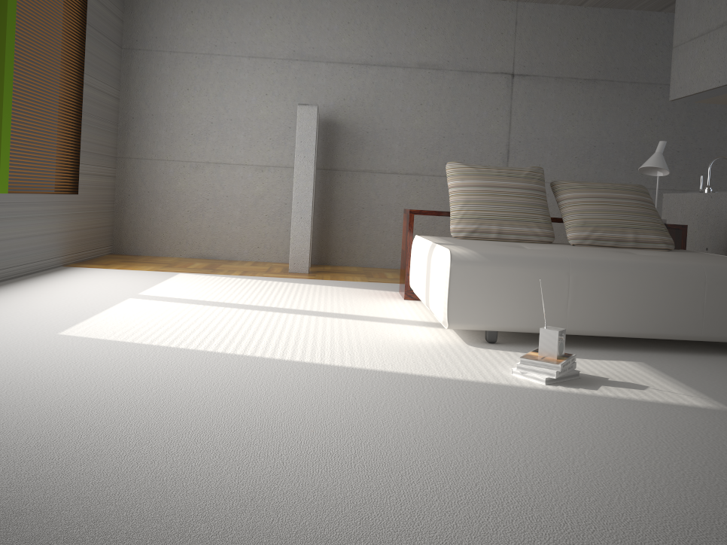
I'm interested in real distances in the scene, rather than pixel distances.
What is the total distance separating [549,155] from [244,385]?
5.84m

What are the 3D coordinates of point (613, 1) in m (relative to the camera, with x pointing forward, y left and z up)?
(7.20, -2.79, 3.02)

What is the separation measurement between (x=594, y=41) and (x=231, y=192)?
178 inches

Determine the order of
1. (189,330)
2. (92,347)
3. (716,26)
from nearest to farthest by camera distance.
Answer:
(92,347), (189,330), (716,26)

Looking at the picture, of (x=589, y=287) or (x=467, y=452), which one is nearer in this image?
(x=467, y=452)

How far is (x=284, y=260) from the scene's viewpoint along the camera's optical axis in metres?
7.61

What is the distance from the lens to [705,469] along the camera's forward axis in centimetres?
212

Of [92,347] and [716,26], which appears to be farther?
[716,26]

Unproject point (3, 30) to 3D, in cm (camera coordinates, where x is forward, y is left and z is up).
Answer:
(471, 263, 176)

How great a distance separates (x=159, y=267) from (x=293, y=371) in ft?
12.9

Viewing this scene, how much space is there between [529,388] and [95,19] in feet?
18.7

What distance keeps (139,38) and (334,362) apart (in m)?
5.61

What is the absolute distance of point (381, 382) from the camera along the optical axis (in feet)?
9.43

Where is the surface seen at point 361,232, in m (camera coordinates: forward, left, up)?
(7.62, 0.02, 0.45)

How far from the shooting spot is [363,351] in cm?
343

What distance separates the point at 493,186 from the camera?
505cm

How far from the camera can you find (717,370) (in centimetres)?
347

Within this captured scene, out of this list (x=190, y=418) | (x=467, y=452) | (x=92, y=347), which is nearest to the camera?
(x=467, y=452)

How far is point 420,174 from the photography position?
7573 millimetres

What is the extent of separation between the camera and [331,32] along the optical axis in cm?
735

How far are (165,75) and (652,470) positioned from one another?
264 inches

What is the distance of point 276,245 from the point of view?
24.9 feet
